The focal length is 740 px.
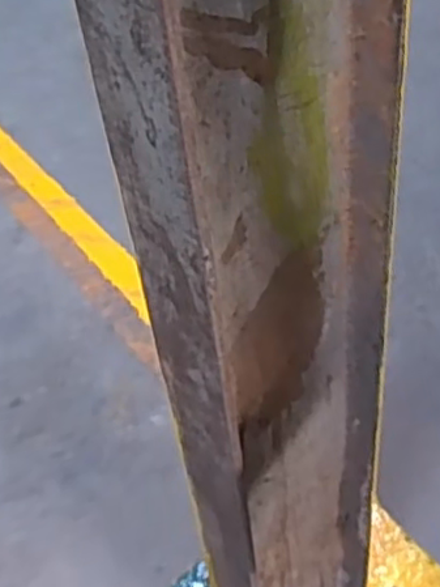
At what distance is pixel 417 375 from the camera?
1.19 meters

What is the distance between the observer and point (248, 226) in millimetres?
443

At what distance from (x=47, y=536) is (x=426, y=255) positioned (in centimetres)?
75.2

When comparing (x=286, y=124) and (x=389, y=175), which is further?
(x=389, y=175)

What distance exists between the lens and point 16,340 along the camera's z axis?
1337 millimetres

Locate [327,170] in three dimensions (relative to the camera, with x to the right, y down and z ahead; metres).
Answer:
(0.068, -0.078, 0.462)

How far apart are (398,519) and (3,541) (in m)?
0.52

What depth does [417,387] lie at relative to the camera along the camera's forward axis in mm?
1171

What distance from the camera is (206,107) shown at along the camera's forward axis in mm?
362

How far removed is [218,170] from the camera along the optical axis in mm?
395

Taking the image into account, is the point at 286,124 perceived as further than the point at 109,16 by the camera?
Yes

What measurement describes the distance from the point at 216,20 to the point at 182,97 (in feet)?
0.19

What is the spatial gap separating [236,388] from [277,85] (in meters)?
0.23

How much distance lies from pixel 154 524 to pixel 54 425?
0.759ft

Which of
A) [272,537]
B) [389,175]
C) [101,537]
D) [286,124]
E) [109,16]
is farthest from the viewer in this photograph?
[101,537]

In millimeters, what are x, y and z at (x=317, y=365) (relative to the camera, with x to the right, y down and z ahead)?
(79, 53, 609)

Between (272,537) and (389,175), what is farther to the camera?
(272,537)

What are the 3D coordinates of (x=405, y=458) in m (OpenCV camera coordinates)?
(0.266, 0.224, 1.106)

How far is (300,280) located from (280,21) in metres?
0.21

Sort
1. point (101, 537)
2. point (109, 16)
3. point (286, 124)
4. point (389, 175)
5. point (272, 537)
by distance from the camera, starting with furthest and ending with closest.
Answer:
point (101, 537) > point (272, 537) > point (389, 175) > point (286, 124) > point (109, 16)

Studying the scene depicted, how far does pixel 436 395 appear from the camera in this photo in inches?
45.73

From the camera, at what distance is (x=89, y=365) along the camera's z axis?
1270 millimetres

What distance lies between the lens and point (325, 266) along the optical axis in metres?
0.53
